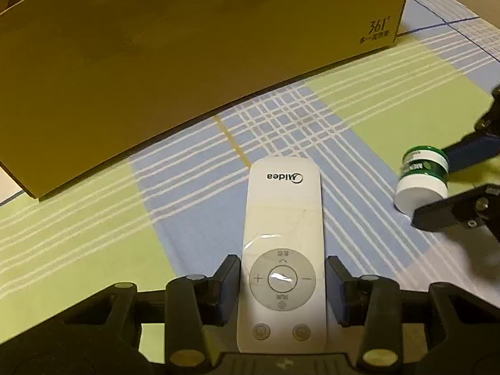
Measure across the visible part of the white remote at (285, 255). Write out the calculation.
Actual size ~ 3.9 cm
Edges: (242, 255), (323, 255)
Size in the image = 323 - 242 = 81 px
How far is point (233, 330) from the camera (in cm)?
14.3
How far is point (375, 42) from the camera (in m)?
0.263
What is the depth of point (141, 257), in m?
0.169
